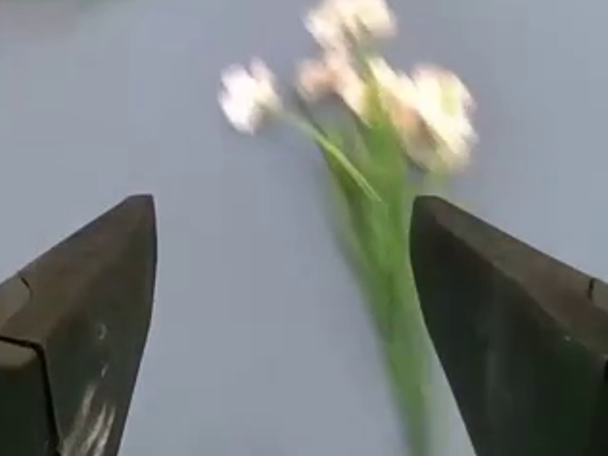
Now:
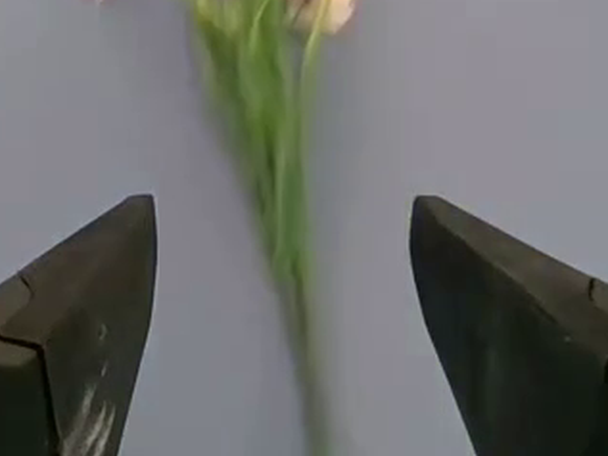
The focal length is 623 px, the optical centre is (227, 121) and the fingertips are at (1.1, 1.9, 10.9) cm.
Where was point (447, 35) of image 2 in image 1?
[557, 177]
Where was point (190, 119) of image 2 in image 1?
[323, 250]
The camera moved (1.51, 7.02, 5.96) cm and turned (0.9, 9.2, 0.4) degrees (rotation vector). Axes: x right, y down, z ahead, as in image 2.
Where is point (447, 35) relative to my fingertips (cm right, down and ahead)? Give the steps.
Match in image 1: (557, 177)
Lens distortion: small
With the camera's turn undone = (557, 177) rotated by (-0.9, -9.2, -0.4) degrees = (439, 181)
Shift in y = 181 - 35 = 146 px
Pixels from centre = 181 - 121 = 60 px
Depth = (focal length · move down - pixels from centre · move ahead) / shift = (623 · 7.02 - 60 · 5.96) / 146 = (4373.46 - 357.6) / 146 = 4015.86 / 146 = 27.5 cm
Right of the camera = (x - centre x) · depth / focal length = (447 - 227) · 27.5 / 623 = 9.7 cm
Down from the camera = (y - centre y) · depth / focal length = (35 - 121) · 27.5 / 623 = -3.8 cm
Offset = (right, down, depth) - fingertips = (9.7, -3.8, 27.5) - (1.1, 1.9, 10.9) = (8.6, -5.7, 16.6) cm
Would the fingertips close on that exact spot? no
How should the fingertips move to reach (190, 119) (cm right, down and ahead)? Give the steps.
Match in image 1: (323, 250)
Lens distortion: small
With the camera's turn undone = (323, 250) rotated by (-0.9, -9.2, -0.4) degrees = (223, 258)
Shift in y = 258 - 119 = 139 px
Pixels from centre = 258 - 121 = 137 px
Depth = (focal length · move down - pixels from centre · move ahead) / shift = (623 · 7.02 - 137 · 5.96) / 139 = (4373.46 - 816.52) / 139 = 3556.94 / 139 = 25.6 cm
Right of the camera = (x - centre x) · depth / focal length = (190 - 227) · 25.6 / 623 = -1.5 cm
Down from the camera = (y - centre y) · depth / focal length = (119 - 121) · 25.6 / 623 = -0.1 cm
Offset = (right, down, depth) - fingertips = (-1.5, -0.1, 25.6) - (1.1, 1.9, 10.9) = (-2.6, -2.0, 14.7) cm
Would the fingertips close on that exact spot? no
